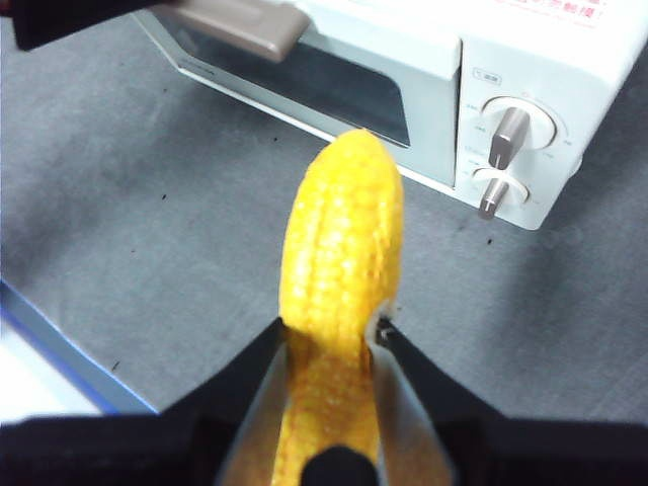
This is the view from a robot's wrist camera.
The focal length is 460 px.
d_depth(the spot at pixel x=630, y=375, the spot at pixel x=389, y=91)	5cm
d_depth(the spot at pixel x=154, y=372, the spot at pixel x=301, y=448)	27cm
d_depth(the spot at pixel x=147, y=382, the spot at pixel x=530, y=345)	5cm
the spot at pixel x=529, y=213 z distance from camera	31cm
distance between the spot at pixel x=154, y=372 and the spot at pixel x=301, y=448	31cm
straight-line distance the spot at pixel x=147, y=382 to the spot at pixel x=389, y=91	31cm
